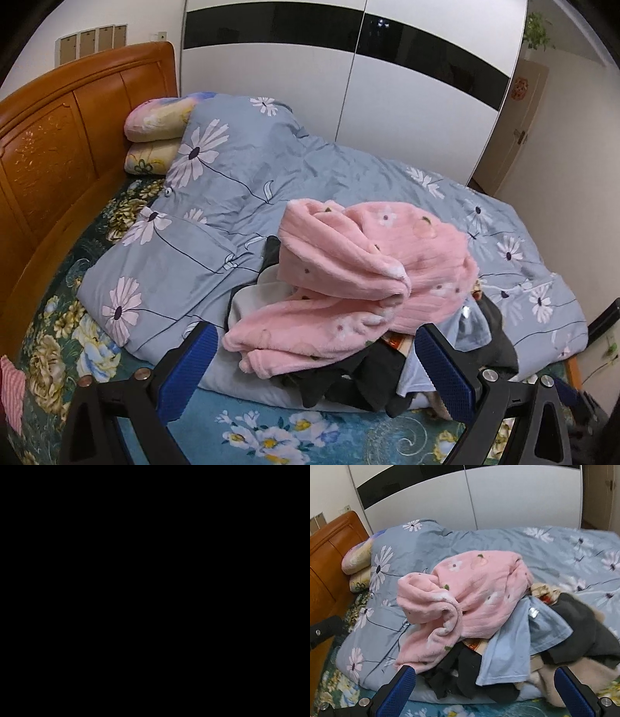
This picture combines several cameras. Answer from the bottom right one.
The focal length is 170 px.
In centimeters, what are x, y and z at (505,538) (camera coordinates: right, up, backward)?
(22.8, 31.2, -91.4)

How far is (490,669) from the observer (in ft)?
0.91

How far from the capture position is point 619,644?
259 mm

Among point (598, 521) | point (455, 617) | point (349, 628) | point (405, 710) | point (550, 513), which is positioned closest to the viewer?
point (455, 617)

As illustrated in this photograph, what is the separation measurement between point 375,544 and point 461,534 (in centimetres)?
54.7

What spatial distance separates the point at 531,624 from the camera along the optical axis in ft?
0.99

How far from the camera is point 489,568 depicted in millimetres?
322

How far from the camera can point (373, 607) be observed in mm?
684

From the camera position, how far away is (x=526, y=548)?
0.79 m

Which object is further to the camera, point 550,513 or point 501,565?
point 550,513

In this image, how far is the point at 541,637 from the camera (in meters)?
0.30

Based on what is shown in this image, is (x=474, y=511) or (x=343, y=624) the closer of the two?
(x=343, y=624)

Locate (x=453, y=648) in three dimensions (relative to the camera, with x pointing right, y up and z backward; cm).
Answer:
(-2.5, -11.7, -32.3)

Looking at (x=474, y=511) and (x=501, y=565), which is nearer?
(x=501, y=565)

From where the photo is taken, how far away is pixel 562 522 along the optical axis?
3.585 feet

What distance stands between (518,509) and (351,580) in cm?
124.3

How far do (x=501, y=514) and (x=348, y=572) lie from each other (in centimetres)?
111.7

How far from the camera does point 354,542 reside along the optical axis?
0.94 metres

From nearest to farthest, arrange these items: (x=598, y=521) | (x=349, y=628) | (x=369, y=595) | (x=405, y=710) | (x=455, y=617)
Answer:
(x=455, y=617) < (x=405, y=710) < (x=349, y=628) < (x=369, y=595) < (x=598, y=521)

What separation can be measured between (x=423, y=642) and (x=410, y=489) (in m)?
1.20

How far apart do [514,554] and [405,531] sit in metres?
0.69

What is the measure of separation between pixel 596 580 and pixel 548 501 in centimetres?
80.8

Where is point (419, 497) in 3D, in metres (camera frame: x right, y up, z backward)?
(-0.357, 0.727, -1.099)
